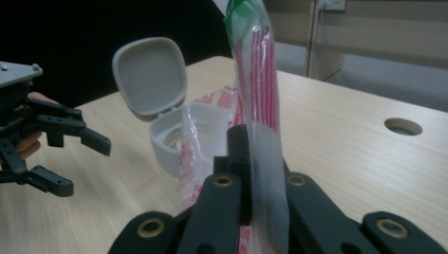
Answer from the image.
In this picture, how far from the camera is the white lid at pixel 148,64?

235 millimetres

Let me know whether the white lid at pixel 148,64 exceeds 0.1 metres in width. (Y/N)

N

